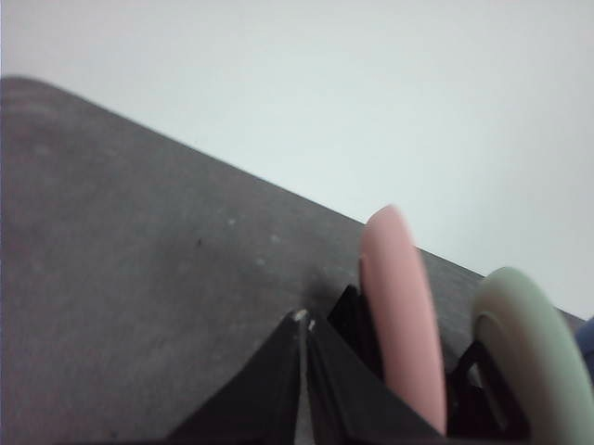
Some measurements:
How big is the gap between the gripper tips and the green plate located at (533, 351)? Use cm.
27.6 centimeters.
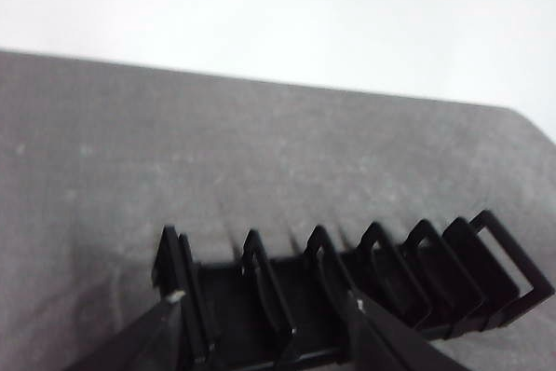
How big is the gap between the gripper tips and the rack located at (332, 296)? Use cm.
30.6 centimeters.
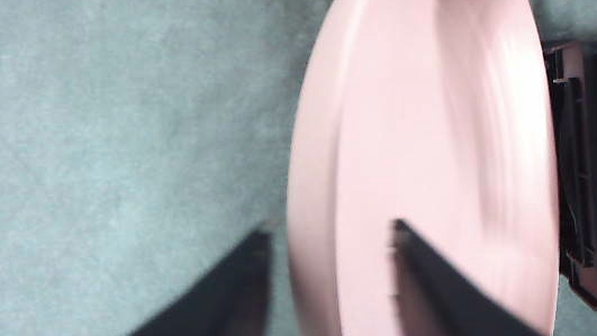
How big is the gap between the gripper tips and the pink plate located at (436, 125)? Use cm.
10.4 centimeters.
